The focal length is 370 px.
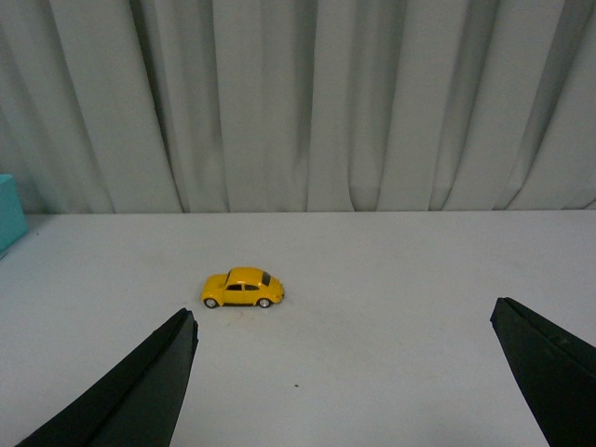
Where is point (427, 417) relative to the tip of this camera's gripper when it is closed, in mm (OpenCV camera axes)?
(115, 158, 250)

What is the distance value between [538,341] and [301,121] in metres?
0.537

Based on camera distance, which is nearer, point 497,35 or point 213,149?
point 497,35

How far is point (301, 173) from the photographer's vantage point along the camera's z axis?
0.625m

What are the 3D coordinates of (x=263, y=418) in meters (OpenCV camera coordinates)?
(-0.034, 0.181, 0.351)

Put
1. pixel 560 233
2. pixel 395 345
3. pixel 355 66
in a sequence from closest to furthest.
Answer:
pixel 395 345 < pixel 355 66 < pixel 560 233

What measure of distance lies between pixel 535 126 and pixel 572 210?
0.227 m

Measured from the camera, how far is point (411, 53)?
0.515 metres

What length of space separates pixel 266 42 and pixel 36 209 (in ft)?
1.663

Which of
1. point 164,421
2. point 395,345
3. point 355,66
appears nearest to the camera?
point 164,421

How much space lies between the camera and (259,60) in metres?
0.515

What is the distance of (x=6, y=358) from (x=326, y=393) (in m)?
0.362

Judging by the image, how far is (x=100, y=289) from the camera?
519 millimetres

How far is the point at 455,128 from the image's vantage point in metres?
0.592

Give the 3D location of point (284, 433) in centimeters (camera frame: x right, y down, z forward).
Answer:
(-1.3, 18.9, 33.8)

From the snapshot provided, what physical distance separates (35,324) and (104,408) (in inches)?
19.70

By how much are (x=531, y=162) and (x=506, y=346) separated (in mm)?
648

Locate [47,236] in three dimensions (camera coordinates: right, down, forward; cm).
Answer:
(-44.2, 1.4, 64.6)

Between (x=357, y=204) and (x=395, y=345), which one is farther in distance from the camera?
(x=357, y=204)

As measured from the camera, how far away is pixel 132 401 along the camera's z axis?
0.072 m

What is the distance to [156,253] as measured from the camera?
0.595 m

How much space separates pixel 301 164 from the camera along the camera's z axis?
24.29 inches

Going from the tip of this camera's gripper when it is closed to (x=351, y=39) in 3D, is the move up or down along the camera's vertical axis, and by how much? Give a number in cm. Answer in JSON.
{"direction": "up", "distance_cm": 28.0}

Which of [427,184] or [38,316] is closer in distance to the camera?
[38,316]

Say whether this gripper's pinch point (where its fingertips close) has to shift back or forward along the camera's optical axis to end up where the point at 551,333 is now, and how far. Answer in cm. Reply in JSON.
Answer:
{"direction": "back", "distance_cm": 1.9}

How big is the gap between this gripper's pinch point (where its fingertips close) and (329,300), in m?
0.403

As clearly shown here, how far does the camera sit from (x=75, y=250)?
1.985ft
